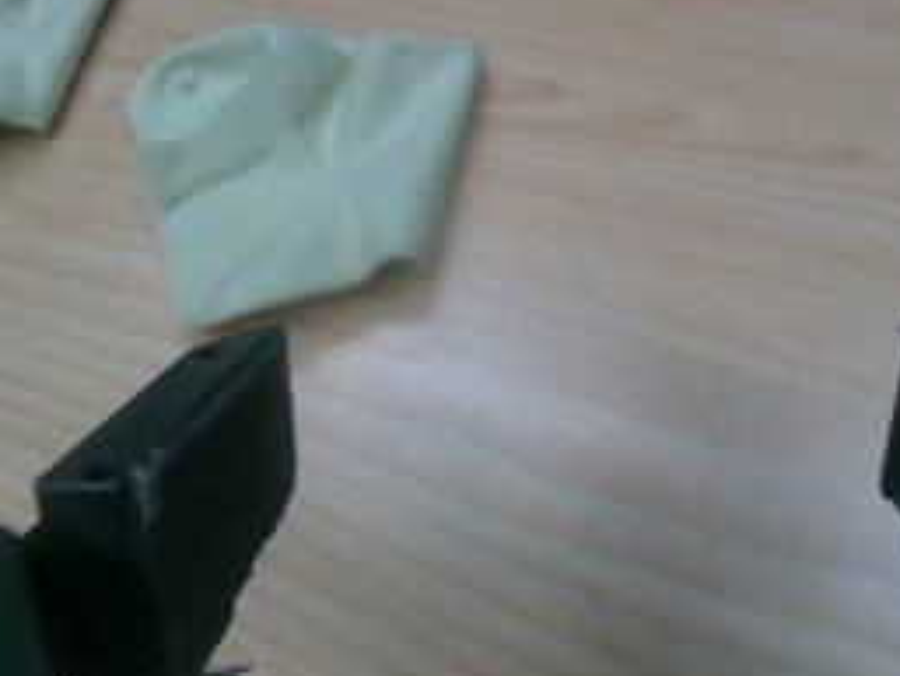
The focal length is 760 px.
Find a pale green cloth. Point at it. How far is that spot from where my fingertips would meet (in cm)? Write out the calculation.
Where the fingertips would meet: at (573, 380), depth ≈ 11.2 cm
Pale green cloth: at (299, 120), depth ≈ 21.9 cm
Forward = object depth - fingertip depth = 21.9 - 11.2 = 10.7 cm
Right of the fingertips ≈ -7.1 cm
Down from the fingertips ≈ -6.8 cm
Total distance = sqrt(forward^2 + right^2 + down^2) = sqrt(10.7^2 + (-7.1)^2 + (-6.8)^2) = 14.5 cm
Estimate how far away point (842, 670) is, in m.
0.142
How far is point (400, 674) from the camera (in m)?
0.147
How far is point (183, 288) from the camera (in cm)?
19.4
